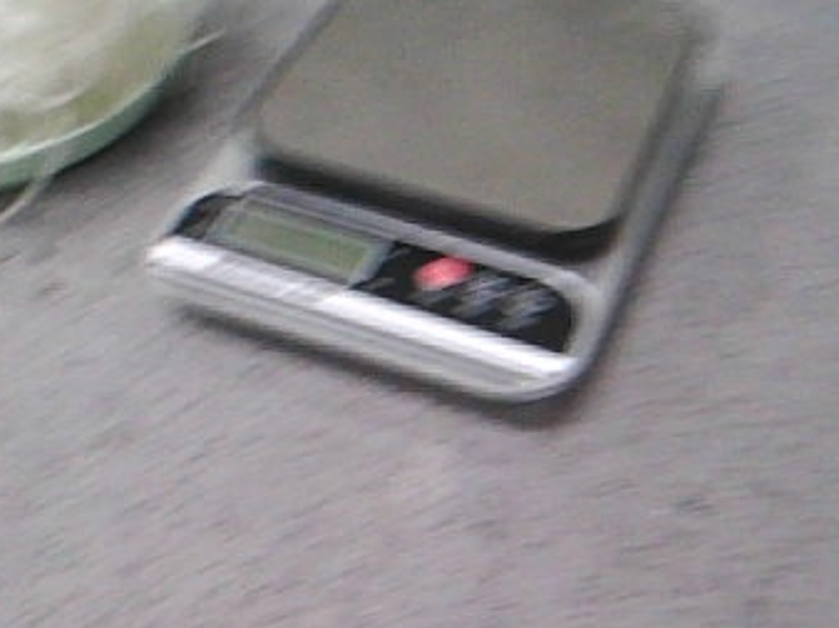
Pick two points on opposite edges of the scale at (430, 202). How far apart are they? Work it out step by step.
True size: about 14.6 cm
Opposite edges: (255, 98), (655, 224)
Apparent size = sqrt((655 - 255)^2 + (224 - 98)^2) = 419 px
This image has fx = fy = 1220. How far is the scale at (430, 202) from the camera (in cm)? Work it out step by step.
Distance = focal length * true size / apparent size = 1220 * 14.6 / 419 = 42.5 cm
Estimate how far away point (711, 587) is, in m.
0.345
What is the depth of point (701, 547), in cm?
35.4
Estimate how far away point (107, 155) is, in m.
0.467
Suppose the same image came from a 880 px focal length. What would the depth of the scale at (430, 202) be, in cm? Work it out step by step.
Distance = focal length * true size / apparent size = 880 * 14.6 / 419 = 30.7 cm
